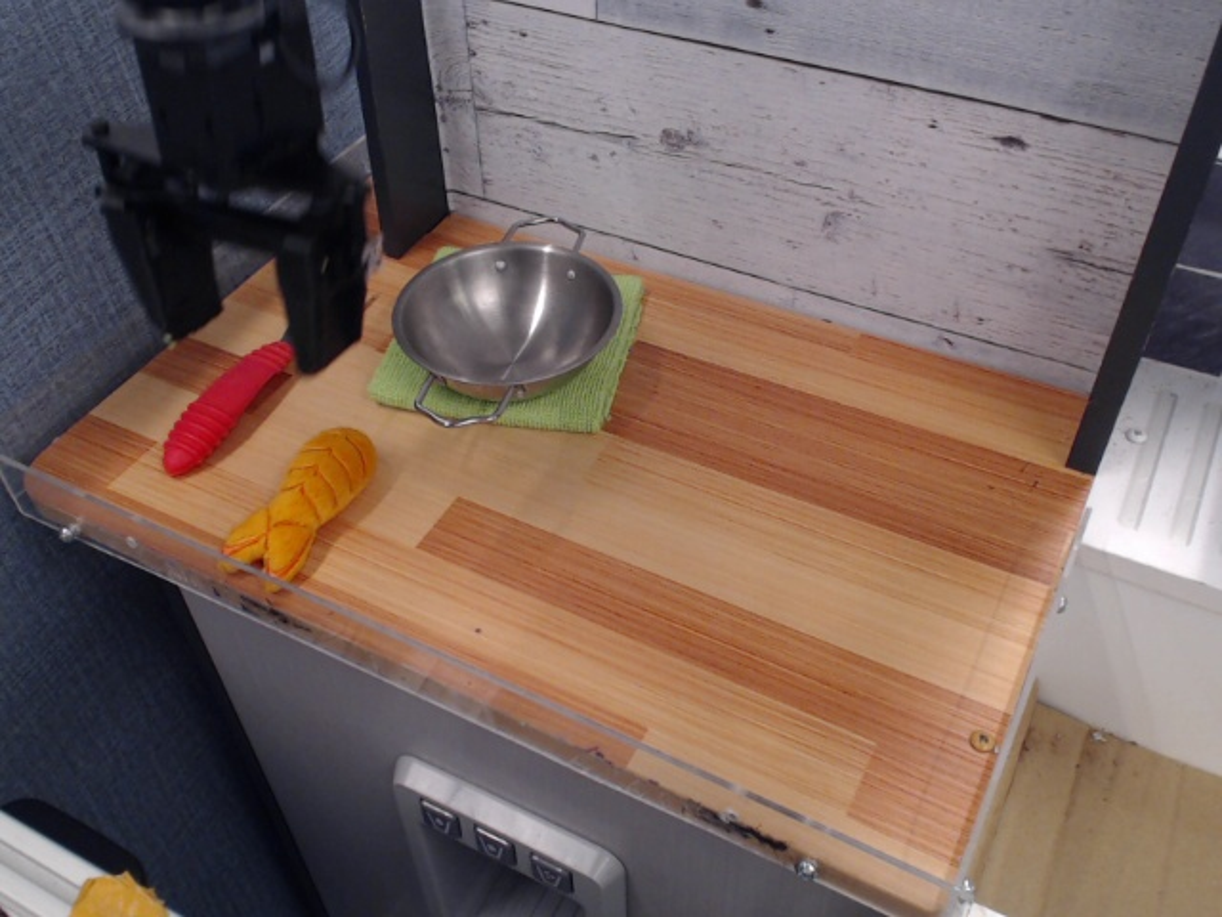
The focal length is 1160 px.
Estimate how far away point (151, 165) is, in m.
0.349
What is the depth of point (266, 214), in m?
0.360
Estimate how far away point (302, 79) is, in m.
0.353
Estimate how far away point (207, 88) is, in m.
0.321
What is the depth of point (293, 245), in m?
0.340
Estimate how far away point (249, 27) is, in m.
0.317
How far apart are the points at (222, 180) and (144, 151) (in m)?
0.034
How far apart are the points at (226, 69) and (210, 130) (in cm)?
1.8
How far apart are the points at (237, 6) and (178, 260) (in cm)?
9.5
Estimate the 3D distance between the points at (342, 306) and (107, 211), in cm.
7.7
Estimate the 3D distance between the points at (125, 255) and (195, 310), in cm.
3.2
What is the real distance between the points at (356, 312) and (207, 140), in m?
0.071
